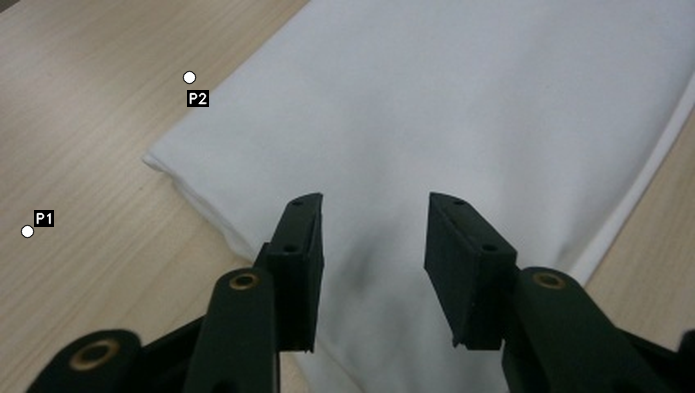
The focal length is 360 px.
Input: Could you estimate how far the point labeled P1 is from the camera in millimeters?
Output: 176 mm
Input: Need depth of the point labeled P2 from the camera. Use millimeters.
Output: 214 mm
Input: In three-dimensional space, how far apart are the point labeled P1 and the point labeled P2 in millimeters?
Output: 116 mm
